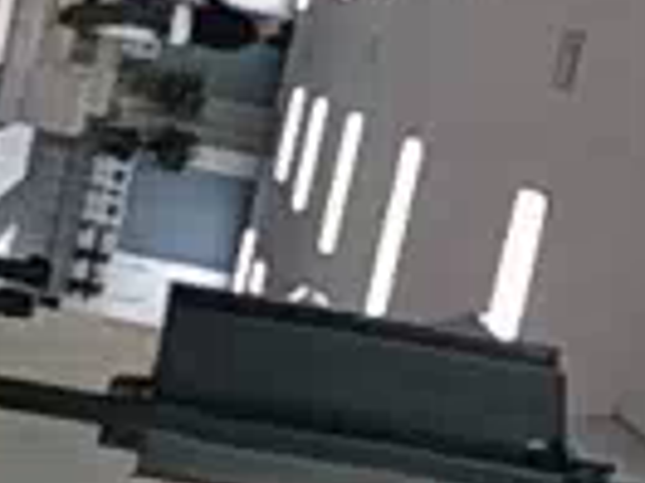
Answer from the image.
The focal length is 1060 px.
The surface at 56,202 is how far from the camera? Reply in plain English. Its depth is about 8.55 meters.
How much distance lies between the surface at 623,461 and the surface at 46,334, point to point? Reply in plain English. Straight line: 1.59 meters.
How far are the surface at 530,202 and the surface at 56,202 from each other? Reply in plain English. 5.11 meters or so.
